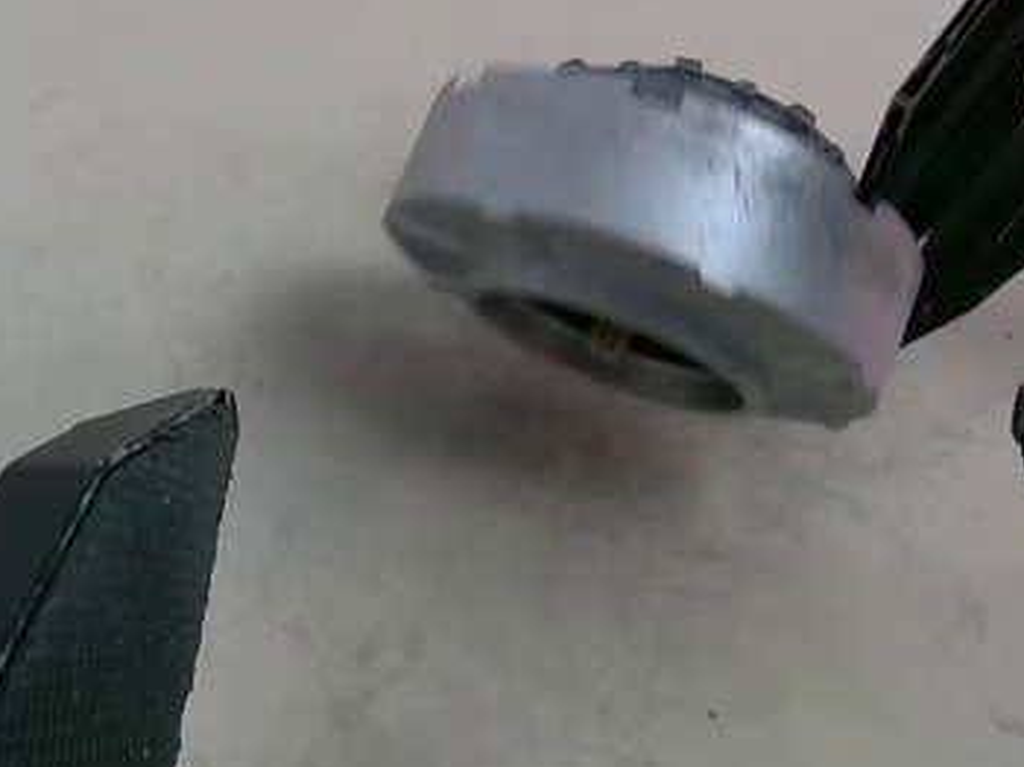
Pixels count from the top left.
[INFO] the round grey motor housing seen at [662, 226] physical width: 8.7 centimeters.
